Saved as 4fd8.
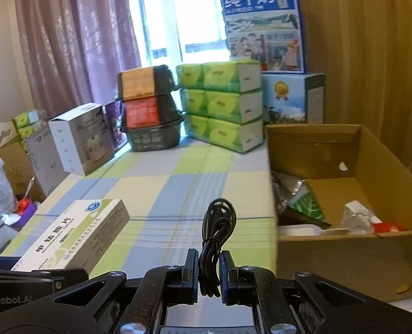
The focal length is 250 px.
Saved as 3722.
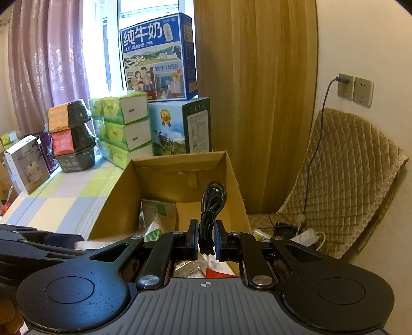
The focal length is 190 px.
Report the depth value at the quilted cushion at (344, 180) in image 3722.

20.0 in

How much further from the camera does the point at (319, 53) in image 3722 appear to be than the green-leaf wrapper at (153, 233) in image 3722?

9.5 in

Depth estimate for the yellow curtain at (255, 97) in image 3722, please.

26.7 in

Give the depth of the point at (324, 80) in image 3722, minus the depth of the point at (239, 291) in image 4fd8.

20.3 in

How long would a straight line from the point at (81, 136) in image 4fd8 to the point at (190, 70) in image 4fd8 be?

14.7 in

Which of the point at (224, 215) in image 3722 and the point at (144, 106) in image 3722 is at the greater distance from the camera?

the point at (144, 106) in image 3722

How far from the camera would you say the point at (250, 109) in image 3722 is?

27.6 in

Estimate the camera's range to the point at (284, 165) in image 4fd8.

21.5 in

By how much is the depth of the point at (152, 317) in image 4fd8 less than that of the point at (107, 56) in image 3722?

52.1 in

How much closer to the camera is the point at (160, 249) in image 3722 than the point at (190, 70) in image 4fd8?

25.9 in

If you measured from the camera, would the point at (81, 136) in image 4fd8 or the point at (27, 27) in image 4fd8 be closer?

the point at (81, 136) in image 4fd8

